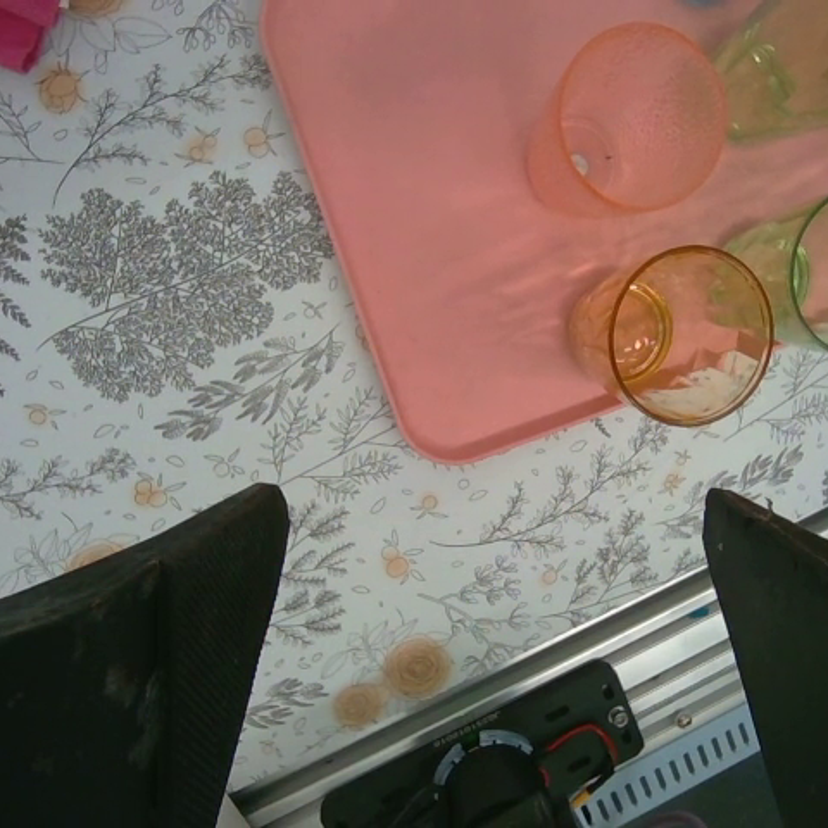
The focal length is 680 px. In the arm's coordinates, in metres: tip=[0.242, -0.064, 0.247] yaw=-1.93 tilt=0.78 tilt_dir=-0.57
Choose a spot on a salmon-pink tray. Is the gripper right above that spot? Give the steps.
Salmon-pink tray: at (414, 99)
Spot straight below the gripper: (415, 402)
Error right in the picture ≈ 0.002 m
Error up in the picture ≈ 0.163 m
Picture right, in the arm's axes = (cos(yaw), sin(yaw)) = (cos(-1.93), sin(-1.93)) = (-0.352, -0.936)
Picture up, in the arm's axes = (-sin(yaw), cos(yaw)) = (0.936, -0.352)
Move = error right × picture right + error up × picture up = 0.002 × (-0.352, -0.936) + 0.163 × (0.936, -0.352) = (0.152, -0.059) m
New position = tip + move = (0.242, -0.064) + (0.152, -0.059) = (0.394, -0.123) m
Length of the move = √(0.152² + (-0.059)²) = 0.163 m
Lined up (within 0.02 m)? 0.163 ≥ 0.02, so no
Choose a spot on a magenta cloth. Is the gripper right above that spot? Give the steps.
Magenta cloth: at (0, 33)
Spot straight below the gripper: (415, 402)
Error right in the picture ≈ -0.188 m
Error up in the picture ≈ 0.176 m
Picture right, in the arm's axes = (cos(yaw), sin(yaw)) = (cos(-1.93), sin(-1.93)) = (-0.352, -0.936)
Picture up, in the arm's axes = (-sin(yaw), cos(yaw)) = (0.936, -0.352)
Move = error right × picture right + error up × picture up = -0.188 × (-0.352, -0.936) + 0.176 × (0.936, -0.352) = (0.231, 0.114) m
New position = tip + move = (0.242, -0.064) + (0.231, 0.114) = (0.473, 0.050) m
Length of the move = √(0.231² + 0.114²) = 0.258 m
Lined up (within 0.02 m)? 0.258 ≥ 0.02, so no
